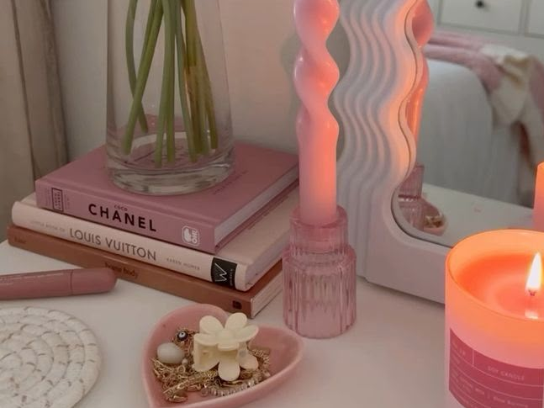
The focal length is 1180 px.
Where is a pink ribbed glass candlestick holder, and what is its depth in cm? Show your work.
Pixel: (319, 278)
Opposite edges: (319, 336), (339, 207)
Span in the image = √((339 - 319)² + (336 - 207)²) = 131 px
Actual span ≈ 7.2 cm
Distance = focal length · actual span / span in the image = 1180 · 7.2 / 131 = 64.9 cm
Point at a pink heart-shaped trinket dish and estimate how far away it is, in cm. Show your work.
Pixel: (212, 404)
Opposite edges: (142, 377), (301, 352)
Span in the image = √((301 - 142)² + (377 - 352)²) = 161 px
Actual span ≈ 8.5 cm
Distance = focal length · actual span / span in the image = 1180 · 8.5 / 161 = 62.3 cm
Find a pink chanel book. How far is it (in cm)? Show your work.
Pixel: (171, 211)
Opposite edges: (38, 202), (297, 180)
Span in the image = √((297 - 38)² + (202 - 180)²) = 260 px
Actual span ≈ 15.9 cm
Distance = focal length · actual span / span in the image = 1180 · 15.9 / 260 = 72.2 cm
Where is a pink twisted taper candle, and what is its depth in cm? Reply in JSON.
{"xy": [317, 32], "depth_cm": 62.1}
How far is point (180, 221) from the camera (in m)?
0.692
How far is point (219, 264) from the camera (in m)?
0.676
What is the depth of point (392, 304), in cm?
69.0
